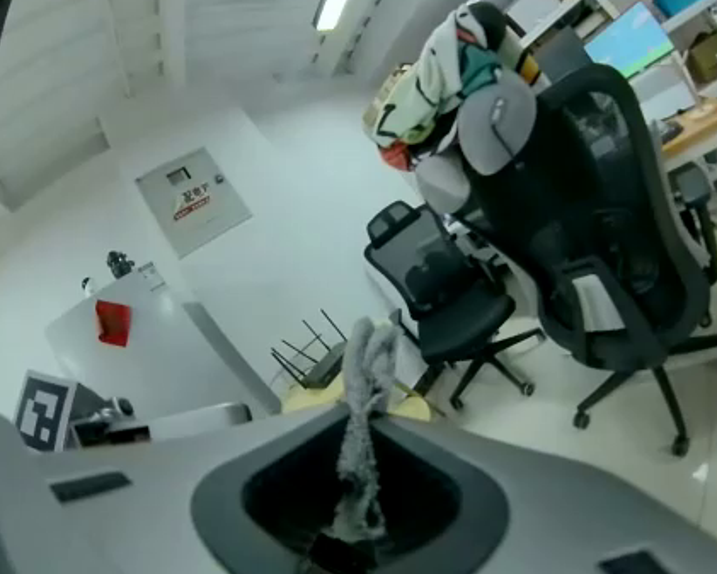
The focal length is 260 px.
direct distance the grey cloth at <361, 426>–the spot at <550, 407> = 1272 millimeters.
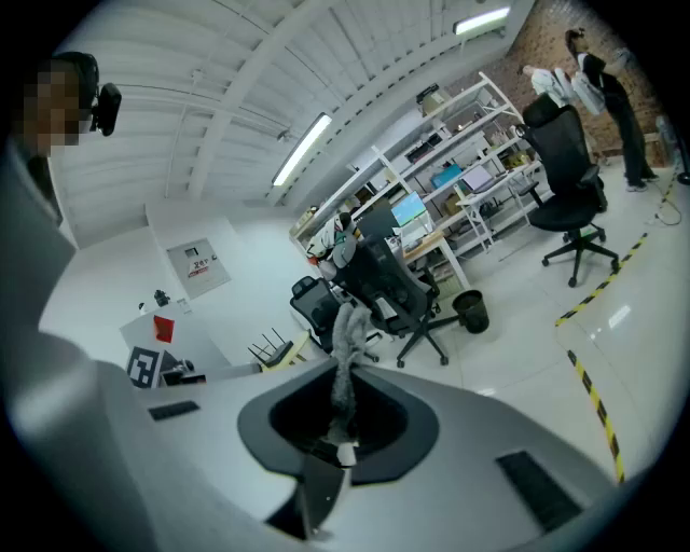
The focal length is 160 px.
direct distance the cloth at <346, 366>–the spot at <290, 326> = 1968 millimeters.
